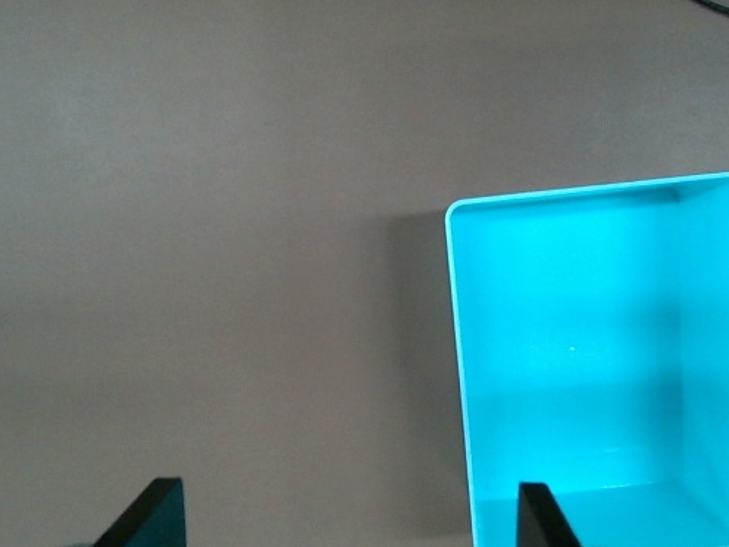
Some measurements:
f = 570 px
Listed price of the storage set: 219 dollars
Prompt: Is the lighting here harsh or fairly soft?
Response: The lighting is fairly soft, with a blurry-edged shadow on the surface.

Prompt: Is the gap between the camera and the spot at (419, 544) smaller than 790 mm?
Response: yes

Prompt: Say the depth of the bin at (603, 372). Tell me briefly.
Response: It's 534 mm away.

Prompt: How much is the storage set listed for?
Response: It is listed at 219 dollars.

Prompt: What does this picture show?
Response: A bright blue plastic container sits on a plain grey-brown surface, with two dark gripper fingers poking in at the bottom edge.

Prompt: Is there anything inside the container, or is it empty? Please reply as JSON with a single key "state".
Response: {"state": "empty"}

